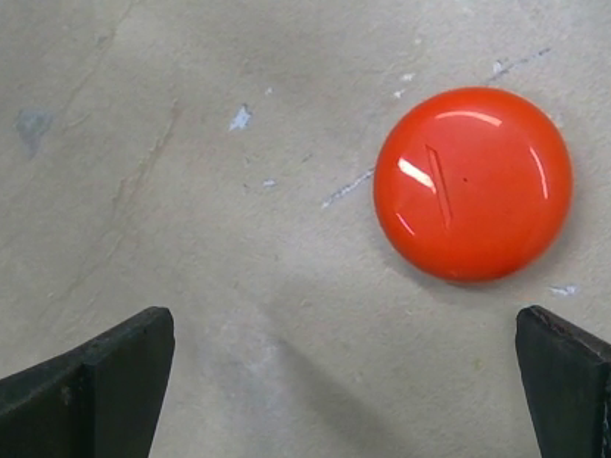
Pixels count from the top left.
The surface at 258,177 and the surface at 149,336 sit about 7 centimetres from each other.
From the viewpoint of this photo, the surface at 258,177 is 18 centimetres away.
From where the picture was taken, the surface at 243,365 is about 18 centimetres away.
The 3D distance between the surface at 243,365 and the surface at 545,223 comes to 10 centimetres.
